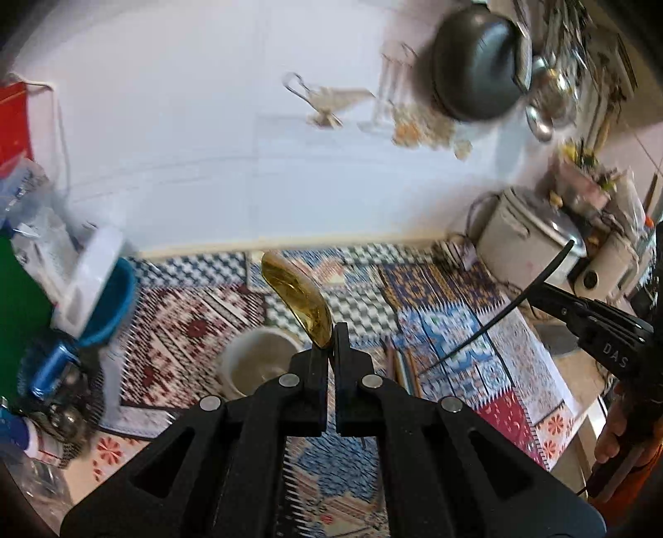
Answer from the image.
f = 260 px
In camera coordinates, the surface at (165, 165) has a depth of 29.3 centimeters.
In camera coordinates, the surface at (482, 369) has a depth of 35.2 centimeters.
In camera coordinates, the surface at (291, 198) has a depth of 40.3 centimeters.
